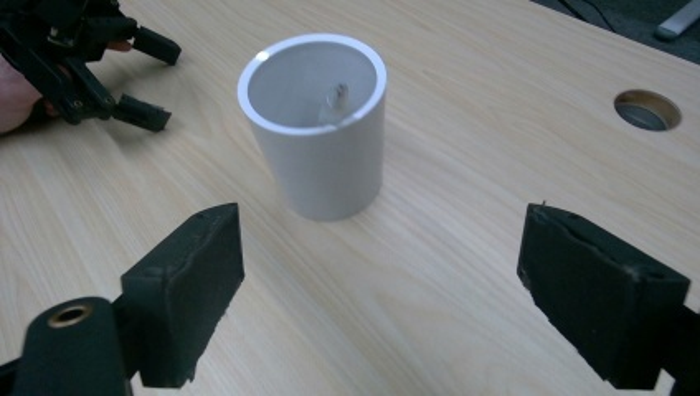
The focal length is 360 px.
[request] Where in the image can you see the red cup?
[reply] I don't see any red cup in this image.
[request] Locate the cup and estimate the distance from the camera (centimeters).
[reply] <319, 136>, 18 cm
